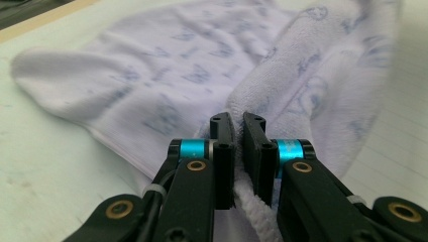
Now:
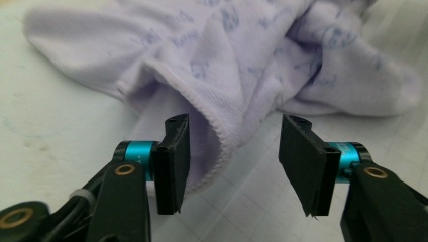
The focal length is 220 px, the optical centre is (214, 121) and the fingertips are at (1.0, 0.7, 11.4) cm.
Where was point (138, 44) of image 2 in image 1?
[118, 81]
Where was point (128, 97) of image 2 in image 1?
[104, 134]
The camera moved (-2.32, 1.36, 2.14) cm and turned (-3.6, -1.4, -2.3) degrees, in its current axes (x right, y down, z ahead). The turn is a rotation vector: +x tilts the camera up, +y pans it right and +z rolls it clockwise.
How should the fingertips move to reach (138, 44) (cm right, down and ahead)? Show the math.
Match in image 1: (118, 81)
Lens distortion: small
Without the rotation = (118, 81) rotated by (3.6, 1.4, 2.3) degrees = (125, 63)
Disparity in y = 63 − 44 = 19 px
Pixels from centre = 63 − 121 = -58 px
Depth = (focal length × move down − pixels from centre × move ahead) / disparity = (220 × 1.36 − (-58) × 2.14) / 19 = (299.2 − (-124.12)) / 19 = 423.32 / 19 = 22.3 cm
Right of the camera = (x − centre x) × depth / focal length = (138 − 214) × 22.3 / 220 = -7.7 cm
Down from the camera = (y − centre y) × depth / focal length = (44 − 121) × 22.3 / 220 = -7.8 cm
From the fingertips = (right, down, depth) − fingertips = (-7.7, -7.8, 22.3) − (1.0, 0.7, 11.4) = (-8.7, -8.5, 10.9) cm
Would closing now pinch that exact spot? no
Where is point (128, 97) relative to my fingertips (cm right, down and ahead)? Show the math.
Match in image 1: (104, 134)
Lens distortion: small
Without the rotation = (104, 134) rotated by (3.6, 1.4, 2.3) degrees = (111, 116)
Disparity in y = 116 − 97 = 19 px
Pixels from centre = 116 − 121 = -5 px
Depth = (focal length × move down − pixels from centre × move ahead) / disparity = (220 × 1.36 − (-5) × 2.14) / 19 = (299.2 − (-10.7)) / 19 = 309.9 / 19 = 16.3 cm
Right of the camera = (x − centre x) × depth / focal length = (128 − 214) × 16.3 / 220 = -6.4 cm
Down from the camera = (y − centre y) × depth / focal length = (97 − 121) × 16.3 / 220 = -1.8 cm
From the fingertips = (right, down, depth) − fingertips = (-6.4, -1.8, 16.3) − (1.0, 0.7, 11.4) = (-7.4, -2.5, 4.9) cm
Would closing now pinch that exact spot? no
